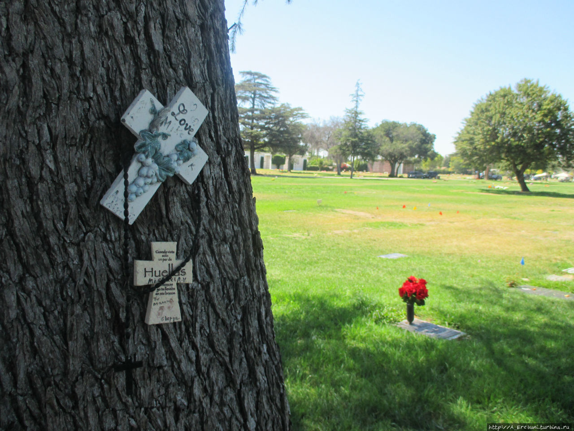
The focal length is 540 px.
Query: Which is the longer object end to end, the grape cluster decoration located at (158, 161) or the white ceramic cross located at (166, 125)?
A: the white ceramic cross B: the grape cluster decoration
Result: A
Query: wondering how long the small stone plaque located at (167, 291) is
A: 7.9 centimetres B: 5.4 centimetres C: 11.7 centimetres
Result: C
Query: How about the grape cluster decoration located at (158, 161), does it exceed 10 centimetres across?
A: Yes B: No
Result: B
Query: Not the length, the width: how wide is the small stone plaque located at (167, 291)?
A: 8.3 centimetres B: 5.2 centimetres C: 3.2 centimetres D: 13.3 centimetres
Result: A
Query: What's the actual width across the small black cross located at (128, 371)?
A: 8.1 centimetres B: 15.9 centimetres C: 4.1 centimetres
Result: C
